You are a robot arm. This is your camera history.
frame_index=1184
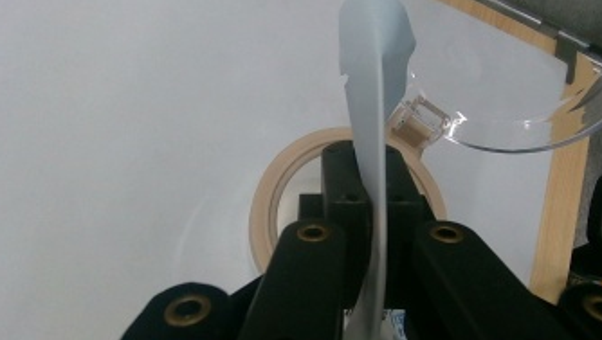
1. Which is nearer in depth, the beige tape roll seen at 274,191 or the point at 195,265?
the beige tape roll seen at 274,191
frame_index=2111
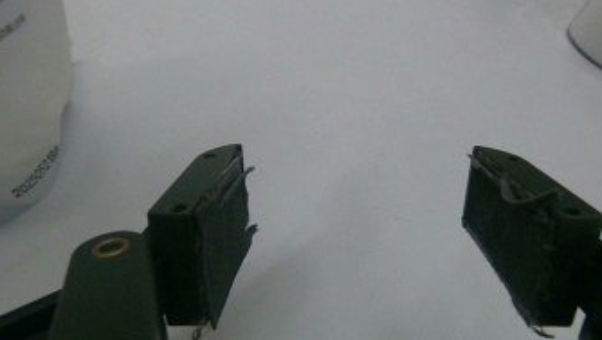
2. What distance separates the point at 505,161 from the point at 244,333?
3.5 inches
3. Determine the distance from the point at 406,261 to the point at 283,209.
2.0 inches
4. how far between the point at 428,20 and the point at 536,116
3.9 inches
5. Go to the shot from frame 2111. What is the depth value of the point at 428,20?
10.5 inches
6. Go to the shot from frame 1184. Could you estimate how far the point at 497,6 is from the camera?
13.0 inches
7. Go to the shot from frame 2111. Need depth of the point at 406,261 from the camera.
5.6 inches
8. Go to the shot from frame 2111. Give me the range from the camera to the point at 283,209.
5.8 inches
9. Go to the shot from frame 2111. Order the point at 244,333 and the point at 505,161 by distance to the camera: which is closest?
the point at 505,161
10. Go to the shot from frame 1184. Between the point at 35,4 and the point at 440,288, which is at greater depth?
the point at 35,4
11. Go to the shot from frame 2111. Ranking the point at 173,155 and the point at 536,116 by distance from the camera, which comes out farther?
the point at 536,116
